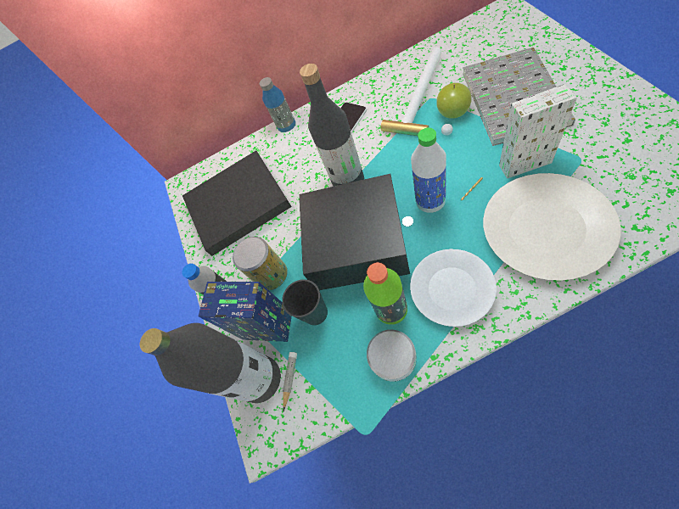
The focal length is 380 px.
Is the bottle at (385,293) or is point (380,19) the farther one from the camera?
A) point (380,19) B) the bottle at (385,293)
A)

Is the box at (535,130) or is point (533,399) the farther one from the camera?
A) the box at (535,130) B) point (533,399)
B)

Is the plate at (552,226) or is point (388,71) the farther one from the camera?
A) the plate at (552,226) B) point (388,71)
B)

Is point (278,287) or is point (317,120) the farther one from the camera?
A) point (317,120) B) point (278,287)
B)

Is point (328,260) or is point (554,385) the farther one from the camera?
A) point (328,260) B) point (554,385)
B)

